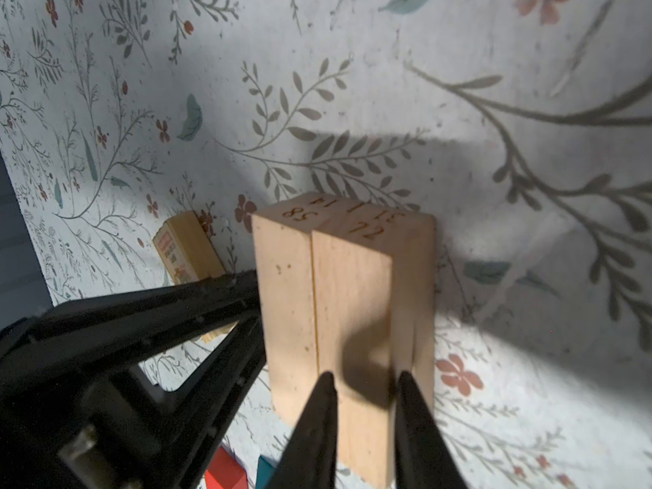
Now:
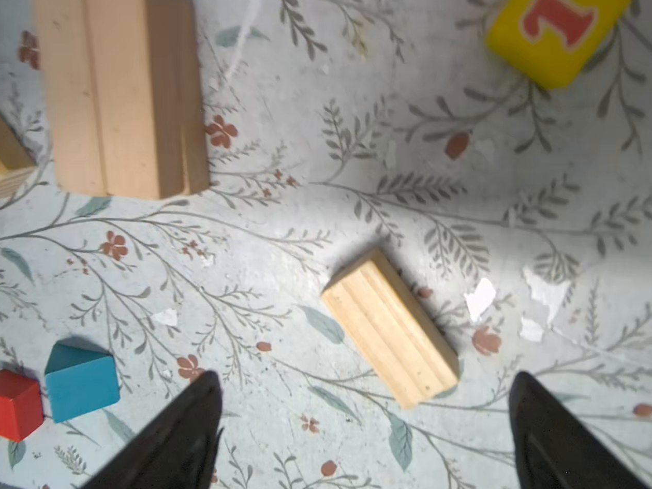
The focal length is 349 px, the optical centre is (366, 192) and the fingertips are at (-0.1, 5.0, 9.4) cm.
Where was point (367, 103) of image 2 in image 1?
out of view
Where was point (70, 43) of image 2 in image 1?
[293, 292]
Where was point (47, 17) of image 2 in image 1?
[269, 259]
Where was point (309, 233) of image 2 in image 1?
out of view
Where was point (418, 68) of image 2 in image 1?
out of view
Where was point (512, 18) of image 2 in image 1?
out of view
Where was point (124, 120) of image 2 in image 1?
[352, 400]
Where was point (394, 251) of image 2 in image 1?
out of view
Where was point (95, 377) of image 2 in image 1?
out of view
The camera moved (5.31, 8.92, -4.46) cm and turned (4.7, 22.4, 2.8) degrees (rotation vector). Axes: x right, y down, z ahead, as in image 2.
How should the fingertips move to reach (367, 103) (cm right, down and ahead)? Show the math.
Same point in image 1: out of view, so can't triangulate
Estimated depth ≈ 13.9 cm
Right of the camera ≈ 0.0 cm
Down from the camera ≈ -3.3 cm
Offset = (right, down, depth) - fingertips = (0.0, -3.3, 13.9) - (-0.1, 5.0, 9.4) = (0.1, -8.3, 4.5) cm
Between the fingers? no
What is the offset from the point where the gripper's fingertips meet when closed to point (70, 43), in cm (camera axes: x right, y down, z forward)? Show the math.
Same point in image 1: (293, 292)
Lens distortion: small
Without the rotation = (293, 292) rotated by (-4.7, -22.4, -2.8) degrees = (131, 354)
Disparity in y = 354 - 43 = 311 px
Pixels from centre = 354 - 192 = 162 px
Depth = (focal length × move down - pixels from centre × move ahead) / disparity = (349 × 8.92 - 162 × (-4.46)) / 311 = (3113.08 - (-722.52)) / 311 = 3835.6 / 311 = 12.3 cm
Right of the camera ≈ -10.5 cm
Down from the camera ≈ -4.9 cm
Offset = (right, down, depth) - fingertips = (-10.5, -4.9, 12.3) - (-0.1, 5.0, 9.4) = (-10.4, -9.9, 2.9) cm
Between the fingers? no
